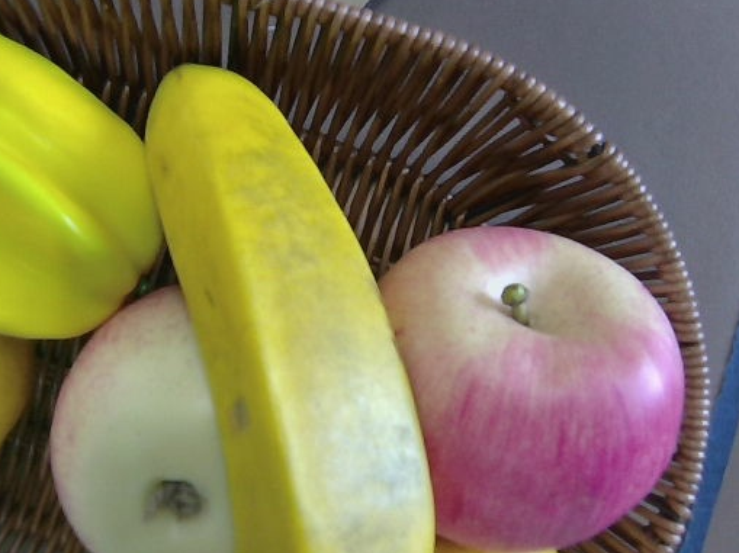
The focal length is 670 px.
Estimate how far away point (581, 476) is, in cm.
14.3
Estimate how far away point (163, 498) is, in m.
0.16
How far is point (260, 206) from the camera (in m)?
0.15
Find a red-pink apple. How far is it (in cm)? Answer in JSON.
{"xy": [137, 459], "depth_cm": 15.5}
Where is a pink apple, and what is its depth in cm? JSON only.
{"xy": [550, 415], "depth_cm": 14.2}
